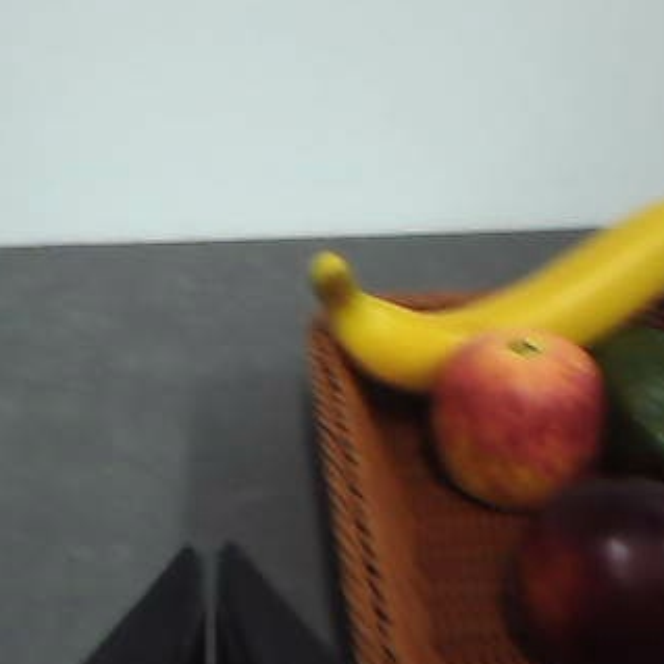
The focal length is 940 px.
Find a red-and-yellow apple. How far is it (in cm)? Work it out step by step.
Position in the image: (519, 413)
Edges: (429, 419), (604, 419)
Apparent size = 604 - 429 = 175 px
Physical size ≈ 6.8 cm
Depth = focal length × physical size / apparent size = 940 × 6.8 / 175 = 36.5 cm
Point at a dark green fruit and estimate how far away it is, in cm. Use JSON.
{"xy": [654, 396], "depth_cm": 39.2}
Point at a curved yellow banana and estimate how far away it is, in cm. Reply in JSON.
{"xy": [527, 294], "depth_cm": 44.1}
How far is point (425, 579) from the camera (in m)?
0.362
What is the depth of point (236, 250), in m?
0.731
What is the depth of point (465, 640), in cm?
33.2
